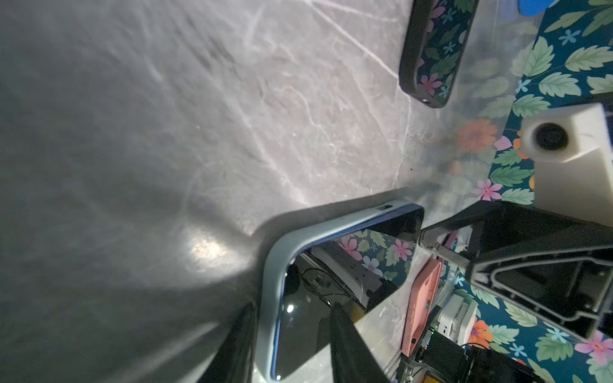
closest between pixel (44, 23) and pixel (537, 75)	Pixel (44, 23).
closest between pixel (511, 268) and pixel (233, 48)	Pixel (233, 48).
closest between pixel (324, 157) and pixel (368, 144)	Pixel (324, 157).
d(pixel (324, 157), pixel (406, 252))	121 mm.
